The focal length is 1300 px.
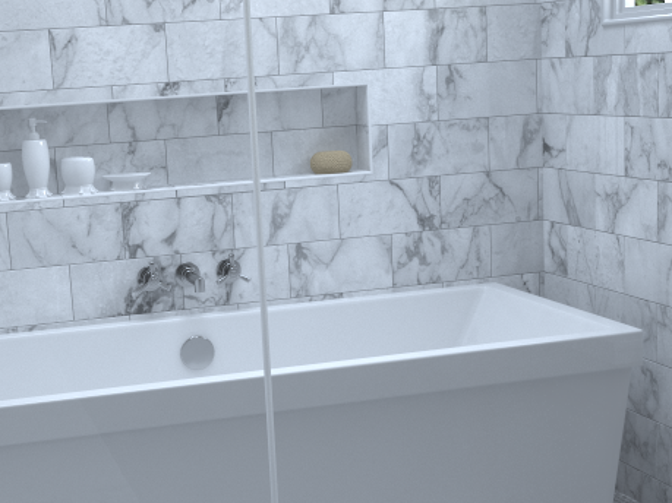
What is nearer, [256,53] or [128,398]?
[128,398]

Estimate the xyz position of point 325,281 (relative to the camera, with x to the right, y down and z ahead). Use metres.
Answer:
(-0.04, 0.12, 5.27)

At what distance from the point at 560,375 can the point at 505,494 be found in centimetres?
46

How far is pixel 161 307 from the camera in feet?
17.1

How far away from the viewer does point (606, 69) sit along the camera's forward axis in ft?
17.5

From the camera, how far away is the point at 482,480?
4.36 metres

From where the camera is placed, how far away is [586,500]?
4420 millimetres

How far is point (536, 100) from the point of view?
561cm

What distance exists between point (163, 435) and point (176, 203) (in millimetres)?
1271

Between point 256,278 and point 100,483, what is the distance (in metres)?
1.25

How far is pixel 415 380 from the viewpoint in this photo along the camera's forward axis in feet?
14.5

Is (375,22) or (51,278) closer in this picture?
(51,278)

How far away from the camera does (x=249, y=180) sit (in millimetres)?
5390

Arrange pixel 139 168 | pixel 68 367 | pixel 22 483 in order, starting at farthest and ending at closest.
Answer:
pixel 139 168
pixel 68 367
pixel 22 483

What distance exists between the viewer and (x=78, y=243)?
5.27 m

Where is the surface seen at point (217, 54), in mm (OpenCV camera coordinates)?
(-503, -828, 5518)

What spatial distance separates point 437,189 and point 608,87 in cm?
78

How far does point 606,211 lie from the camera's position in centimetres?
517

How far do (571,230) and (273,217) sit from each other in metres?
1.20

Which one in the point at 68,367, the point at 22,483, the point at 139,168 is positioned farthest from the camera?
the point at 139,168

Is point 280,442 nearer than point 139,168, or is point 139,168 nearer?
point 280,442

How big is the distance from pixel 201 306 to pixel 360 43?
4.35ft

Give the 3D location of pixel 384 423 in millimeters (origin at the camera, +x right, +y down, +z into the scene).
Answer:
(163, 582, 4385)
